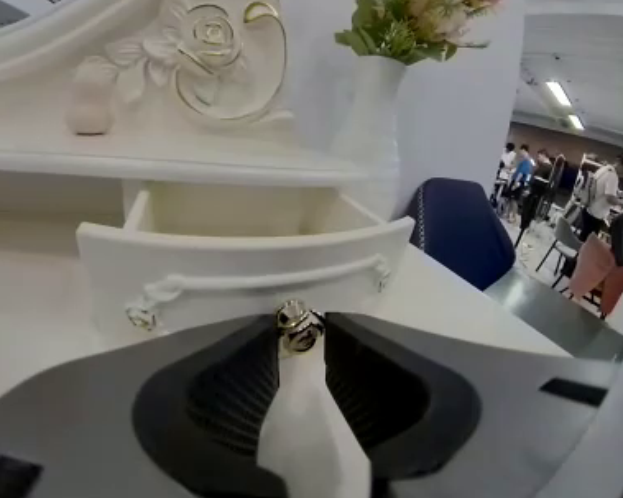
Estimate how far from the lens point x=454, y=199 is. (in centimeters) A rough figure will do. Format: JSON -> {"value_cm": 51}
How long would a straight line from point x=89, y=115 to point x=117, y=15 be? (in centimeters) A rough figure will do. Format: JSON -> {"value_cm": 10}
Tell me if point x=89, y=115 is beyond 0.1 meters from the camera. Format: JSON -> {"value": true}
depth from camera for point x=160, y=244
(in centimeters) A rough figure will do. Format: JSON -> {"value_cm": 9}
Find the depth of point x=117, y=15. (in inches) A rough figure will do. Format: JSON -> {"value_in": 5}
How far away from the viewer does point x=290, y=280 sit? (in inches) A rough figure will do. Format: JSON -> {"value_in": 5}
